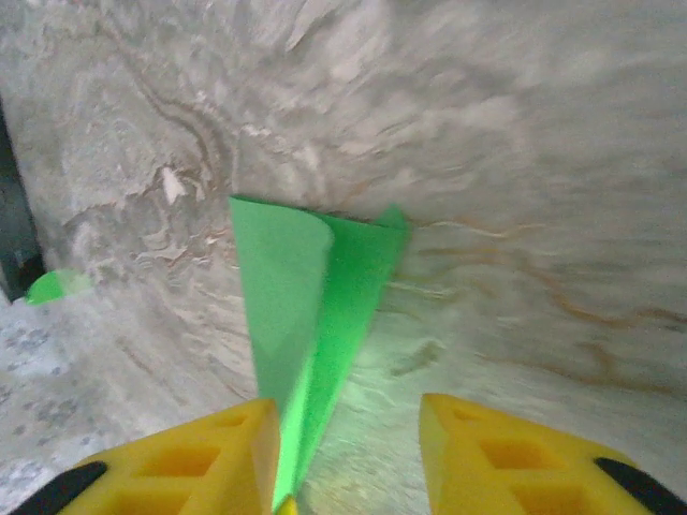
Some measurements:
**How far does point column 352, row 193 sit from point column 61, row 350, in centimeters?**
67.4

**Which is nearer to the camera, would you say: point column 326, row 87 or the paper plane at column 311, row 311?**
point column 326, row 87

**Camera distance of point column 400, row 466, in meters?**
0.149

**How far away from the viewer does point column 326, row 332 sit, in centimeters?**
15.3

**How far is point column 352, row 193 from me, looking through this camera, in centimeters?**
12.6

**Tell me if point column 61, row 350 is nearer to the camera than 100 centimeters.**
Yes

